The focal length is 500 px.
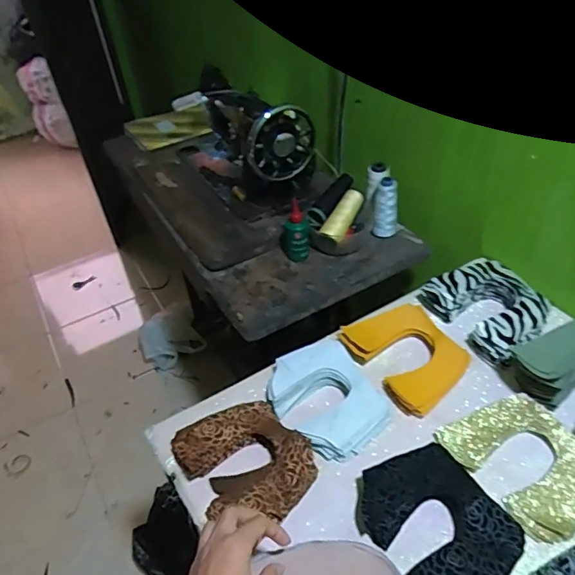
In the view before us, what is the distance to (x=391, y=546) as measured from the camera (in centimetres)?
53.6

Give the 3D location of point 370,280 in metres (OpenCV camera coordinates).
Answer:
(0.151, -0.013, 0.904)

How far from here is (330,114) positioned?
115.0 cm

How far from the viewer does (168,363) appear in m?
1.710

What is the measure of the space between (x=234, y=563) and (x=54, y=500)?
125.7 centimetres

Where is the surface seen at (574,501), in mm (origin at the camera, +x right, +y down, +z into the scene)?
(315, 235, 550)

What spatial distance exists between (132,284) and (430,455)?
196.6 centimetres

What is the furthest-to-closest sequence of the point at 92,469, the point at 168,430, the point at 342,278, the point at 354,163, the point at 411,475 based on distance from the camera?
the point at 92,469 > the point at 354,163 > the point at 342,278 > the point at 168,430 > the point at 411,475

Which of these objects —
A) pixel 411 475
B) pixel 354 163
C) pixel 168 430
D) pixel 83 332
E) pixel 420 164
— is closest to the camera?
pixel 411 475

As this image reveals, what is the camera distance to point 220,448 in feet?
2.025

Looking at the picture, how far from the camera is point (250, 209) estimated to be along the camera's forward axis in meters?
1.036

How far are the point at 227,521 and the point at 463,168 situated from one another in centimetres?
71.7

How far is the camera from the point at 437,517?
559 millimetres

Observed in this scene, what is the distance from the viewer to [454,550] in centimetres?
50.2

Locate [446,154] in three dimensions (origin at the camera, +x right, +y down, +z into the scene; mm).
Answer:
(294, -246, 925)

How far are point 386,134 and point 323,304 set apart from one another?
0.436 m

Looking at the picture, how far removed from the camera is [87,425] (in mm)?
1595

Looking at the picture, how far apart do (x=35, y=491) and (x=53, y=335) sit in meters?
0.671

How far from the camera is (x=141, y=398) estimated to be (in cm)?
165.4

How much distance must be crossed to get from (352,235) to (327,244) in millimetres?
57

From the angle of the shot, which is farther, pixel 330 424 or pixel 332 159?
pixel 332 159

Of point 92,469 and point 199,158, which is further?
point 92,469

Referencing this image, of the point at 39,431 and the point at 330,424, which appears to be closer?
the point at 330,424
